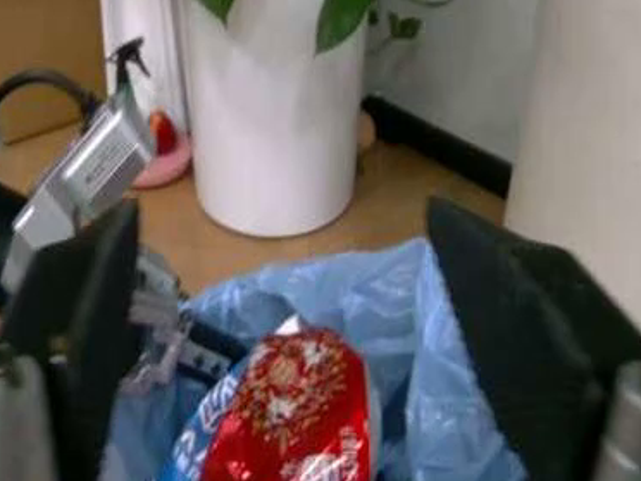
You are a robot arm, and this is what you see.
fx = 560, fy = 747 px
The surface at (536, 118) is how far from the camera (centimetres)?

Depth: 61.5 centimetres.

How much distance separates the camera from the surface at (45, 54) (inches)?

It's roughly 53.6 inches from the lens.

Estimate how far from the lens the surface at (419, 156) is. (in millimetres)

1410 millimetres.

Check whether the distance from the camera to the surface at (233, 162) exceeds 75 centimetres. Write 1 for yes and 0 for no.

1

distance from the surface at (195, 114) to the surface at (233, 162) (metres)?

I get 0.120 metres.

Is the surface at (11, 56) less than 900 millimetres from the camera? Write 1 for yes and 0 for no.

0

